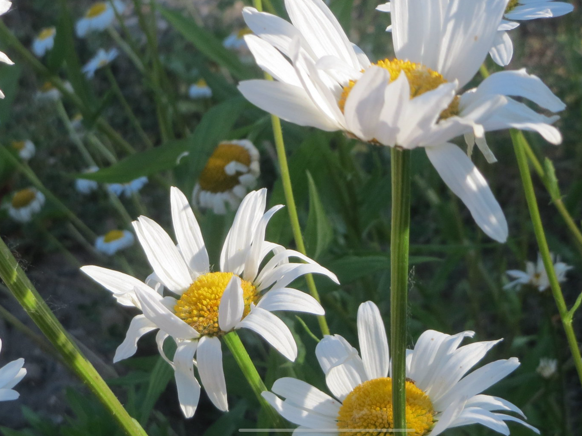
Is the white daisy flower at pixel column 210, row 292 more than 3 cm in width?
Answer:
yes
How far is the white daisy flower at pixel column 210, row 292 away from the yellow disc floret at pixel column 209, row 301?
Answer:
Close to 0.3 cm.
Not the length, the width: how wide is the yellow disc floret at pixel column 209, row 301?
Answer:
It's about 1.7 cm across.
